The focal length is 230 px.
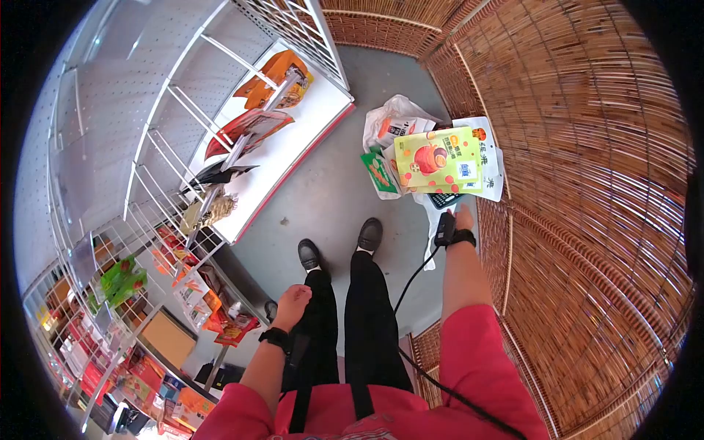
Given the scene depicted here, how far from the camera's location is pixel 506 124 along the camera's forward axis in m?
0.405

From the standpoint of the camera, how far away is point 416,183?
63.7 cm

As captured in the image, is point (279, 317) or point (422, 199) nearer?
point (279, 317)

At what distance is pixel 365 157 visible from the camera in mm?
793

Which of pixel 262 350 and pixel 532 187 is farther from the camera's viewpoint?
pixel 532 187

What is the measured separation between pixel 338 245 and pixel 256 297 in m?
0.577

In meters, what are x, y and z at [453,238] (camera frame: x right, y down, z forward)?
(0.181, 0.023, 0.406)

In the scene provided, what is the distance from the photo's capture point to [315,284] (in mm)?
879

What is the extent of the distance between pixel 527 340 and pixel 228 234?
3.894ft

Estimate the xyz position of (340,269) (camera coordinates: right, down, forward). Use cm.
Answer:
(-8.2, 19.4, 99.3)

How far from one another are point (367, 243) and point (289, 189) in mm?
379

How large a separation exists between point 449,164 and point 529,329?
23.49 inches

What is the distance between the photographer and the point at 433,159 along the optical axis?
58.3cm

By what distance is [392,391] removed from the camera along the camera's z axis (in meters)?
0.394

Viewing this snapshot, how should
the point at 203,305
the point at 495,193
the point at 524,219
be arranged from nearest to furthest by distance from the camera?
1. the point at 524,219
2. the point at 495,193
3. the point at 203,305

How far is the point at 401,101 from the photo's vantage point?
2.289 ft

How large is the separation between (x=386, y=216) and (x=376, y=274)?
9.53 inches

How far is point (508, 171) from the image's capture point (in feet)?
1.620

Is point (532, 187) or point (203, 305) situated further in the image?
point (203, 305)

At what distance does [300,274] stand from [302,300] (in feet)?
2.111

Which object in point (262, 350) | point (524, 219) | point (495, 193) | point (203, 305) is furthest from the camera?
point (203, 305)

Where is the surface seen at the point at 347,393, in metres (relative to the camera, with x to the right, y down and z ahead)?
(-0.022, 0.302, 0.324)

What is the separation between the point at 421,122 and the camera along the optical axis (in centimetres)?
58.3
